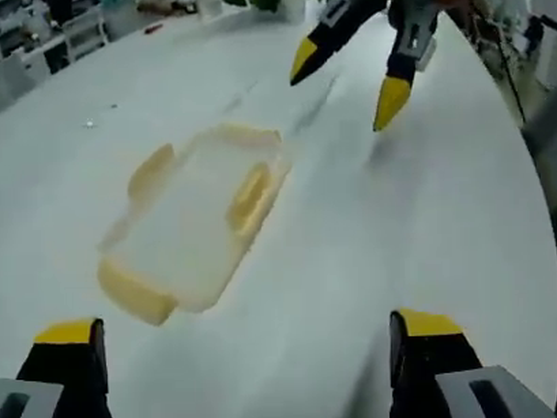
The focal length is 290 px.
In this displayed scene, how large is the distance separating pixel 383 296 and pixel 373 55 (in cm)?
45.1

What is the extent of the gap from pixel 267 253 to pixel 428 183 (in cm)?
15.4

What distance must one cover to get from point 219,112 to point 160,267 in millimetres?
214

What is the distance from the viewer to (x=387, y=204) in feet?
0.72

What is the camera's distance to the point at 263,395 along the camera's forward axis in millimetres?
134

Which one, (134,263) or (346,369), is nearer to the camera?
(346,369)

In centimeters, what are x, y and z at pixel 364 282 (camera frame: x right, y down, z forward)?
(5.6, 4.8, 17.8)

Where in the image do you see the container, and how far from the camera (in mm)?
(192,218), 220 mm

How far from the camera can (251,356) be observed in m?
0.15

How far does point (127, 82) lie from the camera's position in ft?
1.50

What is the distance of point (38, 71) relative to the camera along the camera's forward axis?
1758 millimetres

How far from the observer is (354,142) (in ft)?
0.91

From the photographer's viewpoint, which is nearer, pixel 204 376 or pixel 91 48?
pixel 204 376

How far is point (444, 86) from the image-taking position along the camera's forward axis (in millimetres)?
365

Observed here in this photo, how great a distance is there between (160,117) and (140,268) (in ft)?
0.74

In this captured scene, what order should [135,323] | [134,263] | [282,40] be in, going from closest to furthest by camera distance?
[135,323], [134,263], [282,40]

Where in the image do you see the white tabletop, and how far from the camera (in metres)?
(444, 211), 0.210 metres

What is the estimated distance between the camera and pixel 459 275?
0.17 m

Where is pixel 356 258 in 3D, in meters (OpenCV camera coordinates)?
(0.053, 0.034, 0.191)
